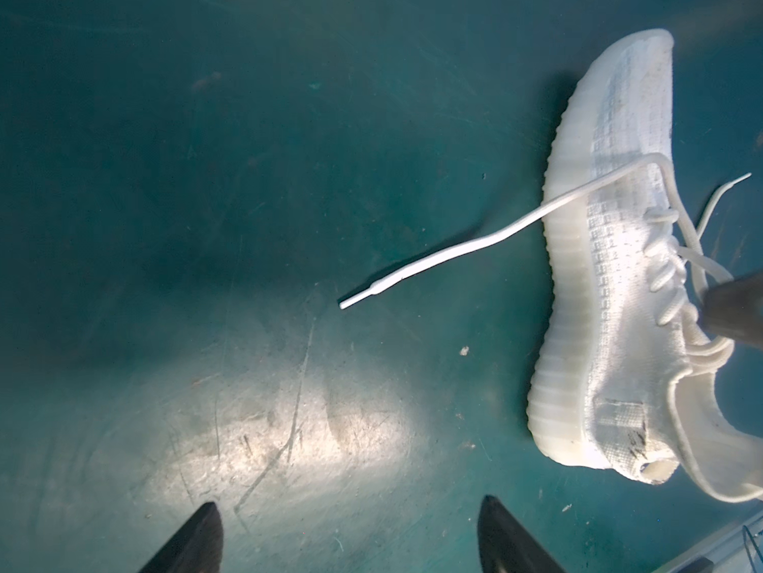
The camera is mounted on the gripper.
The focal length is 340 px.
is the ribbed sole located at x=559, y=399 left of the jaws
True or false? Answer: false
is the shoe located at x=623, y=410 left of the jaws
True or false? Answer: false
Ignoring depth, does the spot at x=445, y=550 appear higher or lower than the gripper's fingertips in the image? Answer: The spot at x=445, y=550 is lower in the image.
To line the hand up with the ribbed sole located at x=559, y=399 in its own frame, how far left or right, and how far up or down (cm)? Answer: The gripper should go 13.4 centimetres to the right and 5.1 centimetres down.
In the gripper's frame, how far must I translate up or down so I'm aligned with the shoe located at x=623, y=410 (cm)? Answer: The gripper's vertical error to the shoe located at x=623, y=410, expressed in its own frame, is 3.9 centimetres down.
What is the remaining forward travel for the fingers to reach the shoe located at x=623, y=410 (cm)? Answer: Looks like 8.2 centimetres.
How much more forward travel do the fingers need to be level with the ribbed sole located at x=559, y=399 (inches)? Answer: It's 4.1 inches.
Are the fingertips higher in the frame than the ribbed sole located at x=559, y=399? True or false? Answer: False.
